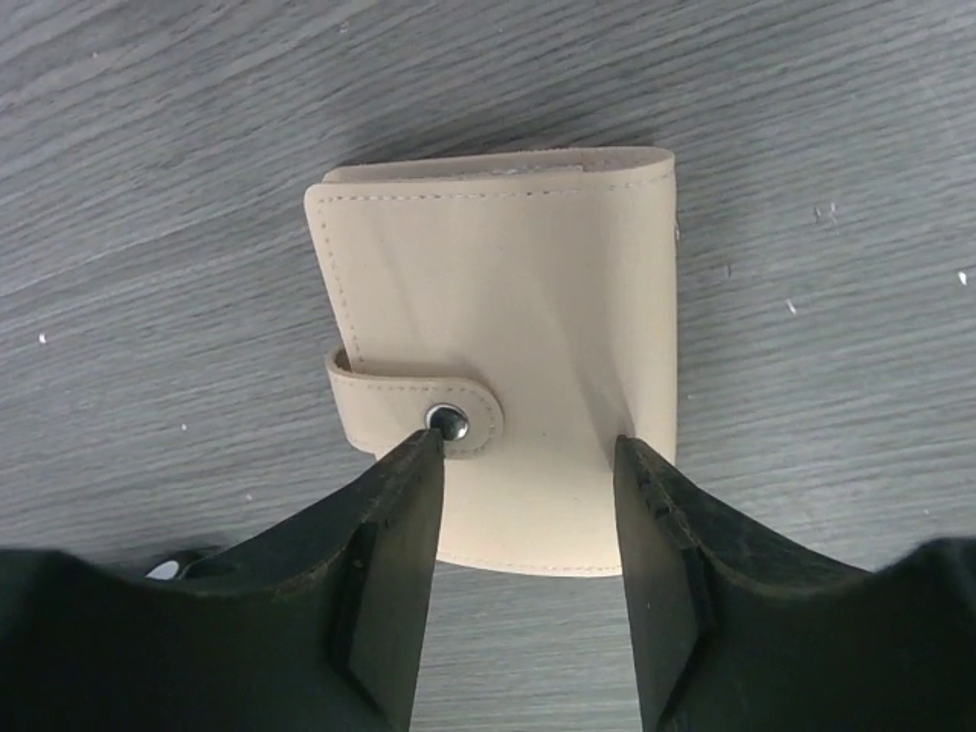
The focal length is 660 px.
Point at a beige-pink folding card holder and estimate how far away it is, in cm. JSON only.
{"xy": [500, 292], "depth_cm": 13.0}
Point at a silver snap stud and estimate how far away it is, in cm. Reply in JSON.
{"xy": [447, 423], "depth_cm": 14.7}
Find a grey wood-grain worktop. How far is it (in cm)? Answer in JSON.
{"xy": [883, 229], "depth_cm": 13.6}
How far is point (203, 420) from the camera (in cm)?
19.5
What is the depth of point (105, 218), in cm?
16.3
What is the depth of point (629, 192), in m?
0.118
